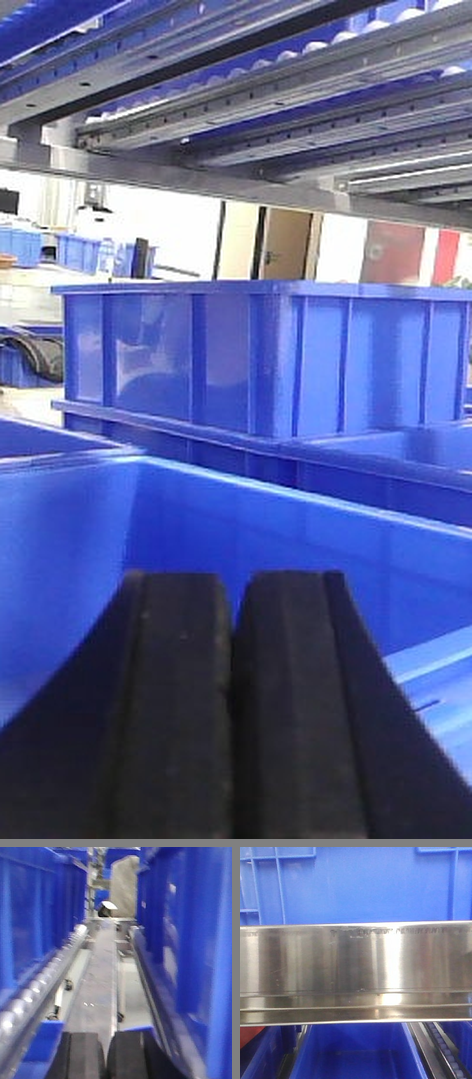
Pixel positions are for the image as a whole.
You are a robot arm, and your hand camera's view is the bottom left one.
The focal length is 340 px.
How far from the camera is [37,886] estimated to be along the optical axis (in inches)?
18.01

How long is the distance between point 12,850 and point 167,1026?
23.2 cm

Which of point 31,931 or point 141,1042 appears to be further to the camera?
point 31,931

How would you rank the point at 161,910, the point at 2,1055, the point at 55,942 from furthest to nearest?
the point at 55,942
the point at 161,910
the point at 2,1055

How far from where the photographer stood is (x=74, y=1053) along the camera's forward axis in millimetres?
99

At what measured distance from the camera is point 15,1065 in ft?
1.04

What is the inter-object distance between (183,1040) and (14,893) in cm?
22.5

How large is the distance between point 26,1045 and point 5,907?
144mm

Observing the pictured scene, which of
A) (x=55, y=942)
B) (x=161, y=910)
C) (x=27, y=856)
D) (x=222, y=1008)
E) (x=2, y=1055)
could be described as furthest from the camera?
(x=55, y=942)

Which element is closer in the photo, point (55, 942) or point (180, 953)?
point (180, 953)

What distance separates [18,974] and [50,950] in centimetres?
18.2

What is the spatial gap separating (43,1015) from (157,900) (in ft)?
0.76

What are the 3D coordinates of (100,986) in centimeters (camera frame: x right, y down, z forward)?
(-1.8, 2.8, 39.9)

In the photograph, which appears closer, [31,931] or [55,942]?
[31,931]

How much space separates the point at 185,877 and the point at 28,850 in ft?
0.68

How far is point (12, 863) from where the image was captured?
337 mm

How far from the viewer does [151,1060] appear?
0.314ft

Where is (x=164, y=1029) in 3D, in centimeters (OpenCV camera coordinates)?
(4.8, 6.6, 33.7)

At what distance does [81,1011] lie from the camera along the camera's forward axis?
354 millimetres

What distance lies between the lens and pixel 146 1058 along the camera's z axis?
0.10 metres

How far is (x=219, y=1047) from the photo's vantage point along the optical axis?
20.2cm

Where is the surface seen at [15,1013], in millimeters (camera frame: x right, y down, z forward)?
(-104, 52, 346)

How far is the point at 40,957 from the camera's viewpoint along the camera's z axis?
1.620 ft
